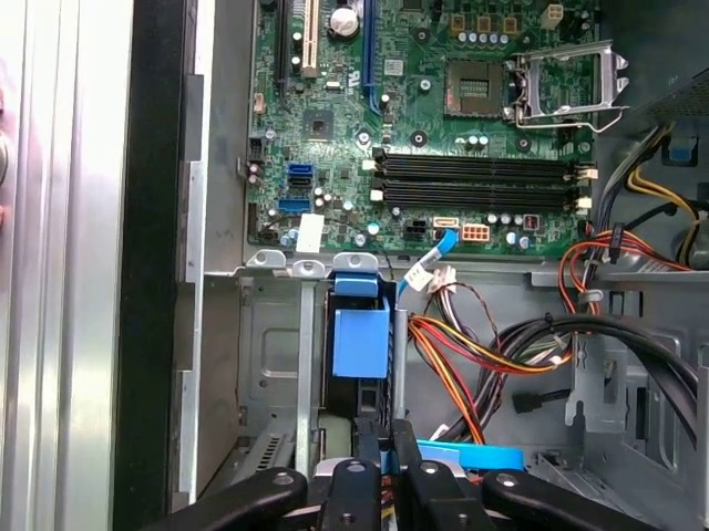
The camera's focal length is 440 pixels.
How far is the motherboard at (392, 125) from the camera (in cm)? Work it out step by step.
Physical size: about 24.0 cm
Edge pixels: (250, 123), (591, 128)
Size in the image = sqrt((591 - 250)^2 + (128 - 123)^2) = 341 px
Distance from the camera = focal length * physical size / size in the image = 440 * 24.0 / 341 = 31.0 cm
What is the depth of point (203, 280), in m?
0.159
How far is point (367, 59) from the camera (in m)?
0.298
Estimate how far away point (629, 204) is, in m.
0.317
